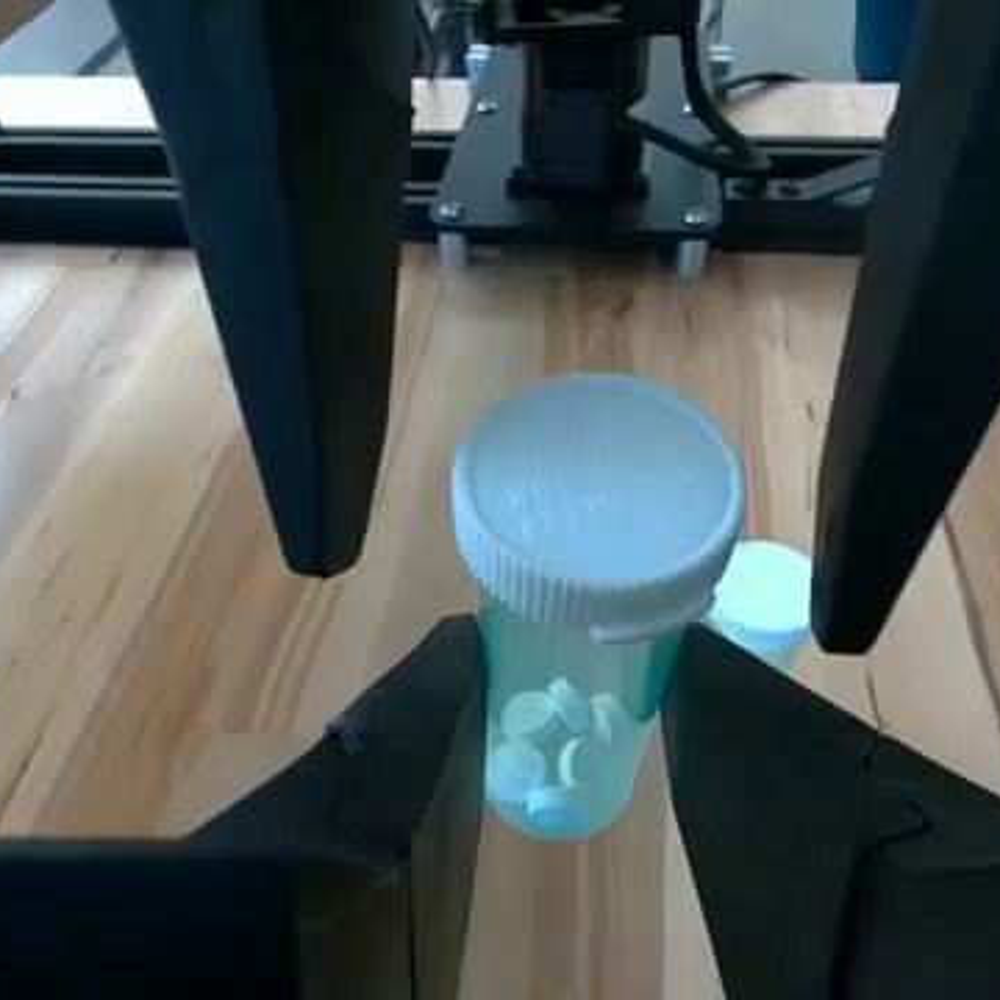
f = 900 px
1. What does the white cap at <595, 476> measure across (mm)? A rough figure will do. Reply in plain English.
Just about 25 mm.
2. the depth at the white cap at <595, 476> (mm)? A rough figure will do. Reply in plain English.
81 mm from the camera.
